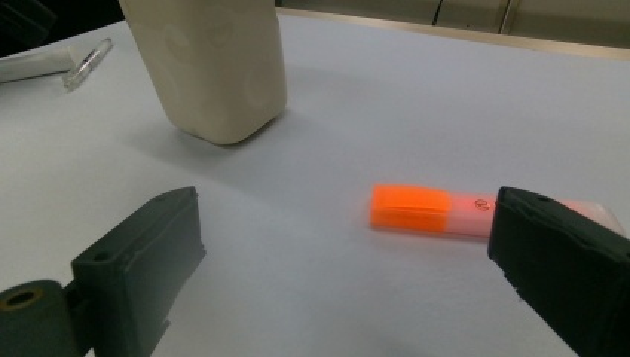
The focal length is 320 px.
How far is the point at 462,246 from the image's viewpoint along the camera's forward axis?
0.166 meters

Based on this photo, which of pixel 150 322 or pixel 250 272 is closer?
pixel 150 322

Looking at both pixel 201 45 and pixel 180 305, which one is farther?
pixel 201 45

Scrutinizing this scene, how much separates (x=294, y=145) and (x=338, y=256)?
103 millimetres

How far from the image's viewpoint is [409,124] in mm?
252

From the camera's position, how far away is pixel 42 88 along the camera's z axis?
13.67 inches

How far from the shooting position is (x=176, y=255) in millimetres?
76

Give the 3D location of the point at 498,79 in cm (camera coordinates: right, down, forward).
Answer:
(17.2, -9.3, 29.7)

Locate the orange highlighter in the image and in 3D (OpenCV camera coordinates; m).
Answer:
(424, 210), at (0.058, 0.016, 0.169)

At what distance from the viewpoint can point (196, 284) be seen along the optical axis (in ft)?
0.522

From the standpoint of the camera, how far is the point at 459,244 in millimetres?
167

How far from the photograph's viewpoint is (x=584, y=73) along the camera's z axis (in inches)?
11.61

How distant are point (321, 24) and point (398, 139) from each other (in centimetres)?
28.2

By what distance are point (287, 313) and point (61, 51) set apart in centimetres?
42.3

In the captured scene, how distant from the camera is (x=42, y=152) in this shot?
254mm

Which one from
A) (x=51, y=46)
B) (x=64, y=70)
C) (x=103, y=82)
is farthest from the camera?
(x=51, y=46)

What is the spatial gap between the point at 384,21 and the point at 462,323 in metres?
0.486

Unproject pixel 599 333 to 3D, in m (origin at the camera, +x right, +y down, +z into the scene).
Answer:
(0.056, 0.030, 0.063)
